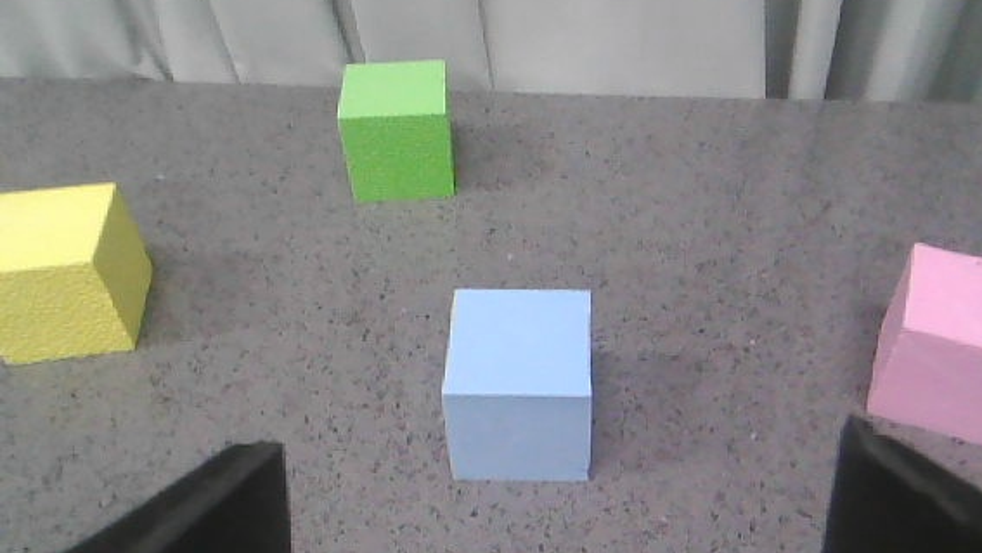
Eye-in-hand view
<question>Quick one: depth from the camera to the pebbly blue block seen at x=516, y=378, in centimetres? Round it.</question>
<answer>Approximately 34cm.</answer>
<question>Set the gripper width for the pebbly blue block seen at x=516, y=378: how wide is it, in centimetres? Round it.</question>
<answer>Approximately 6cm.</answer>
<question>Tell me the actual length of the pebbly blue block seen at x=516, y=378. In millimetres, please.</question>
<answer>Approximately 82mm.</answer>
